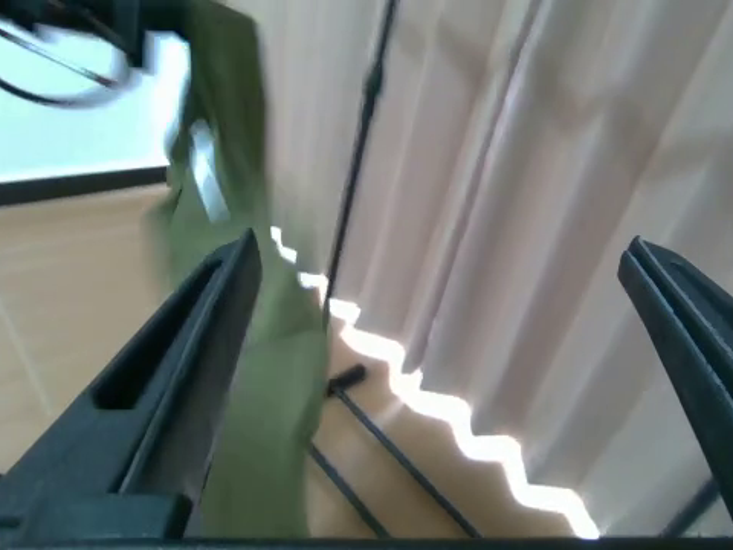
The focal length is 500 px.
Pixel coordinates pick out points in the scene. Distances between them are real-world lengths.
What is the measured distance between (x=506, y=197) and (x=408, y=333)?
0.494 meters

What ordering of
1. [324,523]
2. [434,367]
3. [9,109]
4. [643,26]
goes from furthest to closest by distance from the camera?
[9,109]
[434,367]
[324,523]
[643,26]

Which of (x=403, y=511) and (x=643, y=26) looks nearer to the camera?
(x=643, y=26)

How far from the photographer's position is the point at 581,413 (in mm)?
988

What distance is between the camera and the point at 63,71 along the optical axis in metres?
1.667

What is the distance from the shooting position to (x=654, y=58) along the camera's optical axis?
2.235 feet

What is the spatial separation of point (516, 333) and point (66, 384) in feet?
3.350

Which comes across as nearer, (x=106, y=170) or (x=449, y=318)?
(x=449, y=318)

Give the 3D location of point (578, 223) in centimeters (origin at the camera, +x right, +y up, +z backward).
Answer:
(37.5, 9.0, -84.2)

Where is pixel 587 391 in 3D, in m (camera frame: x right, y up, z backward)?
(0.453, -0.240, -0.972)

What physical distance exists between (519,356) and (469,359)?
6.63 inches

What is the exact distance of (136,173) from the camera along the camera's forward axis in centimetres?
192.2

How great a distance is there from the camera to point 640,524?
94.4 centimetres

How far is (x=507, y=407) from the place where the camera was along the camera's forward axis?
113.4 cm

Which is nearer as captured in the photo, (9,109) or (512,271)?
(512,271)

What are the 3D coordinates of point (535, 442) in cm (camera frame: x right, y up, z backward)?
(39.2, -38.8, -110.8)

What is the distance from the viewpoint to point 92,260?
1.512 meters

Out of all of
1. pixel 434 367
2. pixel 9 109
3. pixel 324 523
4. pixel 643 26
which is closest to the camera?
pixel 643 26

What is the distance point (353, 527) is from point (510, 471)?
0.368 meters

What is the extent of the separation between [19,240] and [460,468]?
4.732ft

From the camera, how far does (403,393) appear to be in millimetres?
1211

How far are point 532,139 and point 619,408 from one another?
55.5 cm

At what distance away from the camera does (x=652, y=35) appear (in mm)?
657
